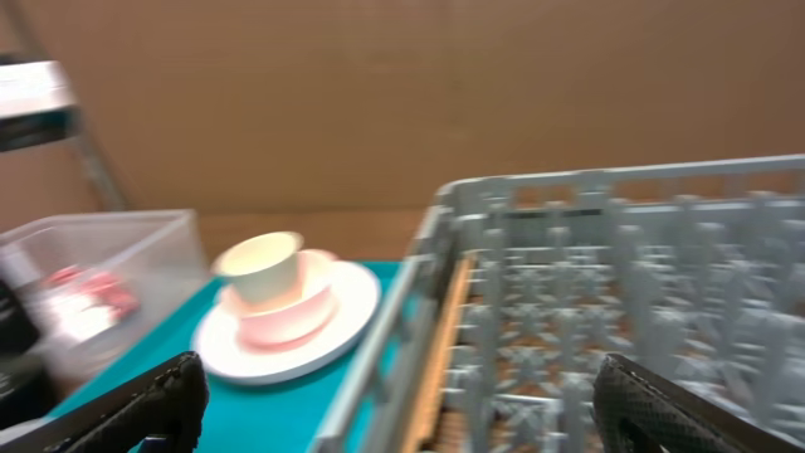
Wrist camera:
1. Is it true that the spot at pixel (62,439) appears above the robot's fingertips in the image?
No.
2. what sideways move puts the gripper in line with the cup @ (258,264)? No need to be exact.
My estimate is 5 inches left.
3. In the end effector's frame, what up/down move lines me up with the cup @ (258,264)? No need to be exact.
You'd move 5 inches down.
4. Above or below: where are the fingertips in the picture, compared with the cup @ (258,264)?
The fingertips appear below the cup @ (258,264) in the picture.
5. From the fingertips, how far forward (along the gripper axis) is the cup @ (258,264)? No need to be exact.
10 inches.
